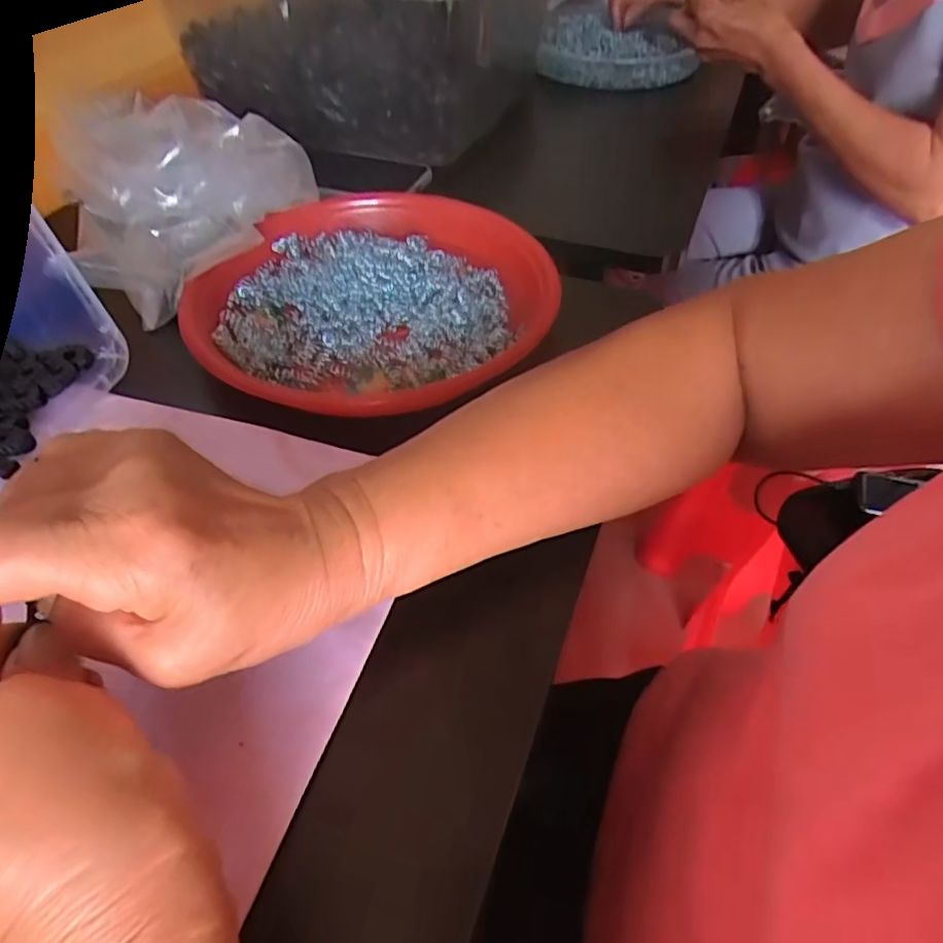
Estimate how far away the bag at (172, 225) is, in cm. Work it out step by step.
Edges: (66, 187), (317, 187)
Actual size ≈ 16.0 cm
Size in the image = 317 - 66 = 251 px
Focal length ≈ 630 px
Distance = focal length * actual size / size in the image = 630 * 16.0 / 251 = 40.2 cm
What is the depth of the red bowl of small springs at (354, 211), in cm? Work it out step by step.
Edges: (178, 303), (561, 303)
Actual size ≈ 25.3 cm
Size in the image = 561 - 178 = 383 px
Distance = focal length * actual size / size in the image = 630 * 25.3 / 383 = 41.6 cm
